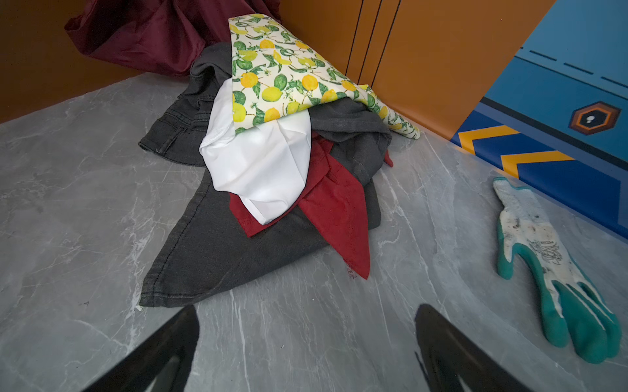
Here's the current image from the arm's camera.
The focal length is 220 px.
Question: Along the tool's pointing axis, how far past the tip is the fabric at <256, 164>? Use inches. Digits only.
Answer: 7.8

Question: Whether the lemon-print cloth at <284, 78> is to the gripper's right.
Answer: No

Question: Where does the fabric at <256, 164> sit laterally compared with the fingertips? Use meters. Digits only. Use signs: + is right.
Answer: -0.060

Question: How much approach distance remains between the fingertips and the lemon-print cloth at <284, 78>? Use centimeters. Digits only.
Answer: 25.5

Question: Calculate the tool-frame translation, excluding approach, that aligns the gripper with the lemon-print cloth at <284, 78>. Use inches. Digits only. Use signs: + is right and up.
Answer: [-1.0, 3.1]

